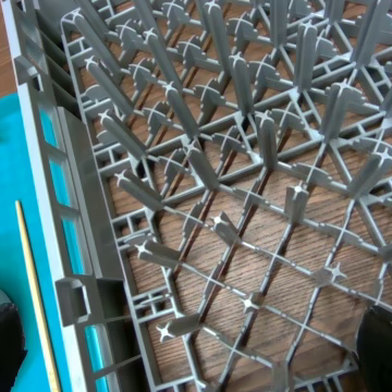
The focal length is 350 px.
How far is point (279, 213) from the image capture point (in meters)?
0.295

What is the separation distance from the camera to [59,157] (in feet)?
0.934

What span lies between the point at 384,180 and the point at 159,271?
200 mm

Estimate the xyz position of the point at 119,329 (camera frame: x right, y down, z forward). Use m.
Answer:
(-0.059, 0.102, 0.269)

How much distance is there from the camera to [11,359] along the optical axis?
90 millimetres

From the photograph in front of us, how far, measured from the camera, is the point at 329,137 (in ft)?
0.949

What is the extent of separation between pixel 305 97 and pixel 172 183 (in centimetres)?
13.9

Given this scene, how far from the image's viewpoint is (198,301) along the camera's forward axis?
29.7 cm

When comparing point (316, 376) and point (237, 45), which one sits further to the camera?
point (237, 45)

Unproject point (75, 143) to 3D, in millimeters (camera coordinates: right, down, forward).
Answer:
(-107, -47, 312)

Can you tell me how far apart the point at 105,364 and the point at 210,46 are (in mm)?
299

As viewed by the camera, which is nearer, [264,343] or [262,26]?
[264,343]

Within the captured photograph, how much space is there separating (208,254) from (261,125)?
12.7 cm

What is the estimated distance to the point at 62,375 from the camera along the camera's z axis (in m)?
0.306

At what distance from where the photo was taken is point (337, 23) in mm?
318

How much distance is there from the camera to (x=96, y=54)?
0.377 m

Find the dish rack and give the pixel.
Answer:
(279, 163)
